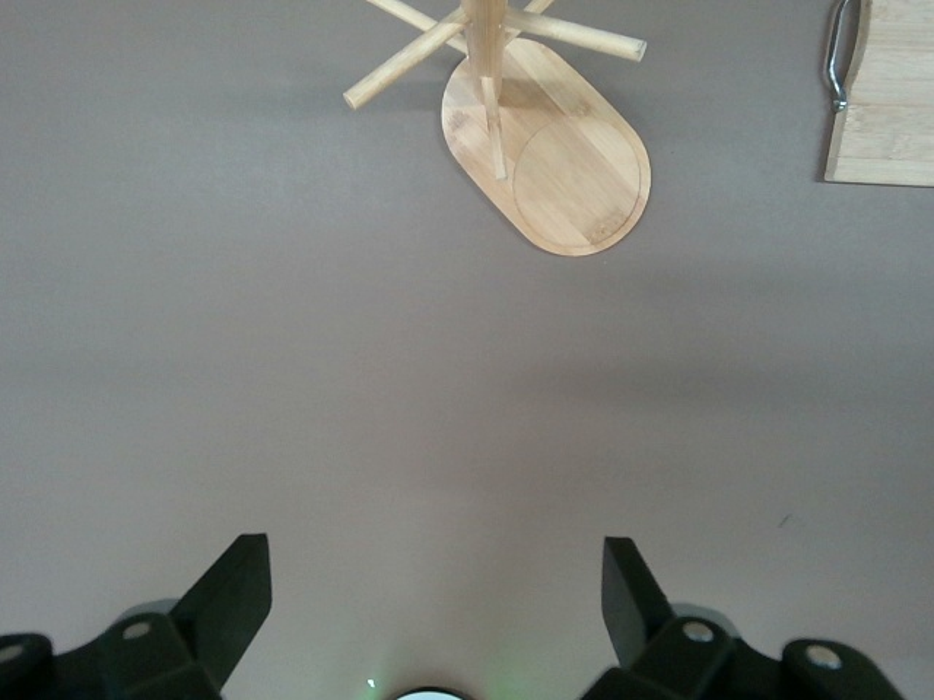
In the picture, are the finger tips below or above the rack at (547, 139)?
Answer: below
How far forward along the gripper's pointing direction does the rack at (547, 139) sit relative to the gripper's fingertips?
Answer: 0.378 m
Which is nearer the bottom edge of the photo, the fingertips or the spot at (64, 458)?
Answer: the fingertips
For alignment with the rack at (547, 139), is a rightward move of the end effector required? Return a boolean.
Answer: true
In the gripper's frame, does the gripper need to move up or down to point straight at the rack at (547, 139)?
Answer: up
